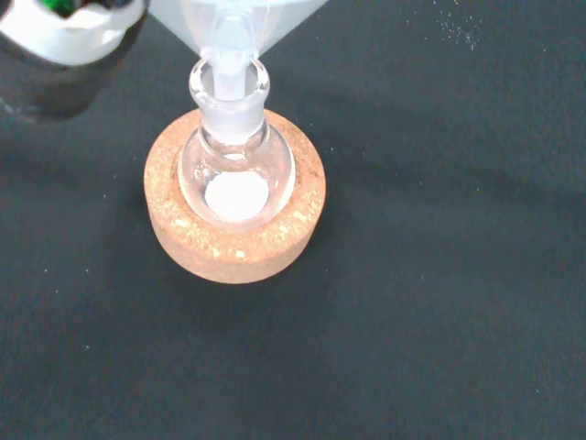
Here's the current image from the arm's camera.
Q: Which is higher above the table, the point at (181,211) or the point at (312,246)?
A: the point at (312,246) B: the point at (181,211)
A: B
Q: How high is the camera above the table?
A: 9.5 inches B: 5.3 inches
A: A
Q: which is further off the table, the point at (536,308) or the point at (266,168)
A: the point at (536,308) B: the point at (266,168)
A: B
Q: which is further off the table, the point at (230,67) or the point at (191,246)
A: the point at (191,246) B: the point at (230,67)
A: B
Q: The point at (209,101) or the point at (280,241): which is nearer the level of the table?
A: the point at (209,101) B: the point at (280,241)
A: B
